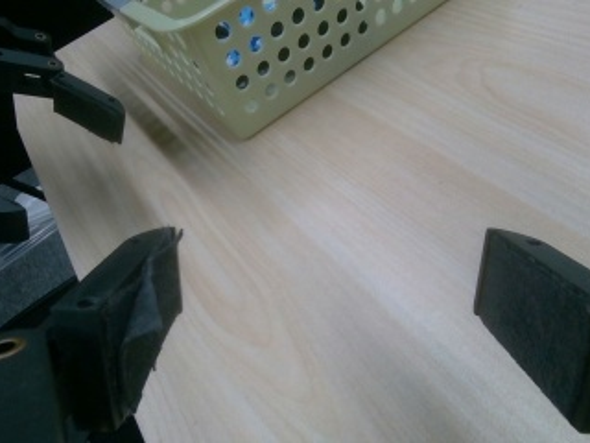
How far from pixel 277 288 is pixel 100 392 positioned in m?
0.126

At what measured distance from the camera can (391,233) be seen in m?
0.189

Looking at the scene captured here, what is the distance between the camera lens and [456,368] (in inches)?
5.87

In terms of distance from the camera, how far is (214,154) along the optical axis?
0.834 ft

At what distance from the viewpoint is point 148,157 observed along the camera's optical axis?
0.270 m

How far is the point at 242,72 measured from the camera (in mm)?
220

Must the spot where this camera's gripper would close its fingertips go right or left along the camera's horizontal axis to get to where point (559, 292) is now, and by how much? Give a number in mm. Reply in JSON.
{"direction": "right", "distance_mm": 40}

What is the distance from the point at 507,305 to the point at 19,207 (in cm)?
17.3

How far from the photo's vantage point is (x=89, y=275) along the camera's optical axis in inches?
2.87

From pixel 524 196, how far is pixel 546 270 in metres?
0.123

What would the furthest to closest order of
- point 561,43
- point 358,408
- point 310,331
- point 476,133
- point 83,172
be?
point 83,172 → point 561,43 → point 476,133 → point 310,331 → point 358,408

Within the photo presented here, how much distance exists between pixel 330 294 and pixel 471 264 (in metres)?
0.061

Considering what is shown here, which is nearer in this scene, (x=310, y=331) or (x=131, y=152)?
(x=310, y=331)

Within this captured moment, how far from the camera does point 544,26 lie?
246mm

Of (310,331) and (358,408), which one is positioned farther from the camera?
(310,331)

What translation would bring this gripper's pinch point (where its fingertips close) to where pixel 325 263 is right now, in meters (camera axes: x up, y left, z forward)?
(-0.013, -0.007, 0.077)

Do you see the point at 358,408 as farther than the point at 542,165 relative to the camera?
No

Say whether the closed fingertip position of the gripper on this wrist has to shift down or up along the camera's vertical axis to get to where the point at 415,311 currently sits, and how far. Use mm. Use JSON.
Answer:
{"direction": "down", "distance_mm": 30}

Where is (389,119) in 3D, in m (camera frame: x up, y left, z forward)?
(0.059, -0.055, 0.233)

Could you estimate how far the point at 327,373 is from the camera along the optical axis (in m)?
0.160

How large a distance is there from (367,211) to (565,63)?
144mm

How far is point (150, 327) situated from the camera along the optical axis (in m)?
0.076

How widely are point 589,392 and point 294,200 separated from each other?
0.162m

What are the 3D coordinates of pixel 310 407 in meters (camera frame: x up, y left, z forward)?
(-0.071, -0.006, 0.154)

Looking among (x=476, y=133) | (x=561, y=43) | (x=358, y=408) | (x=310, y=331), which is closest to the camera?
(x=358, y=408)

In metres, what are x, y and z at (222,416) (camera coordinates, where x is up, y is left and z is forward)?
(-0.078, 0.029, 0.160)

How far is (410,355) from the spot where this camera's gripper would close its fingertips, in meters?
0.073
